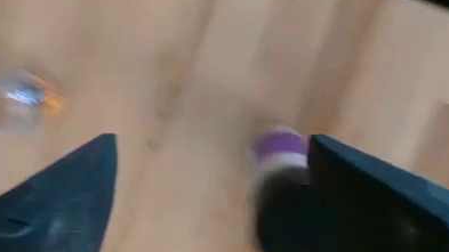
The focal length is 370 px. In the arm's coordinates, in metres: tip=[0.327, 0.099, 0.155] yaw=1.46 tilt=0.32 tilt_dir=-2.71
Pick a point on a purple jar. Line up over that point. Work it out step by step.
Purple jar: pixel (278, 145)
Where the gripper would land: (231, 92)
Offset right in the picture ≈ 0.029 m
Offset up in the picture ≈ -0.027 m
Picture right, in the arm's axes = (cos(yaw), sin(yaw)) = (cos(1.46), sin(1.46)) = (0.111, 0.994)
Picture up, in the arm's axes = (-sin(yaw), cos(yaw)) = (-0.994, 0.111)
Move = offset right * picture right + offset up * picture up = 0.029 * (0.111, 0.994) + (-0.027) * (-0.994, 0.111) = (0.030, 0.026) m
Goal = tip + move = (0.327, 0.099) + (0.030, 0.026) = (0.357, 0.125) m
Distance to move = sqrt(0.030^2 + 0.026^2) = 0.040 m
Lined up before the move (within 0.02 m)? 0.040 >= 0.02, so no
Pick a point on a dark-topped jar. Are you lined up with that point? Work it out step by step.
Dark-topped jar: pixel (292, 220)
Where the gripper would land: (231, 92)
Offset right in the picture ≈ 0.031 m
Offset up in the picture ≈ -0.046 m
Picture right, in the arm's axes = (cos(yaw), sin(yaw)) = (cos(1.46), sin(1.46)) = (0.111, 0.994)
Picture up, in the arm's axes = (-sin(yaw), cos(yaw)) = (-0.994, 0.111)
Move = offset right * picture right + offset up * picture up = 0.031 * (0.111, 0.994) + (-0.046) * (-0.994, 0.111) = (0.049, 0.026) m
Goal = tip + move = (0.327, 0.099) + (0.049, 0.026) = (0.376, 0.125) m
Distance to move = sqrt(0.049^2 + 0.026^2) = 0.055 m
Lined up (within 0.02 m)? 0.055 >= 0.02, so no
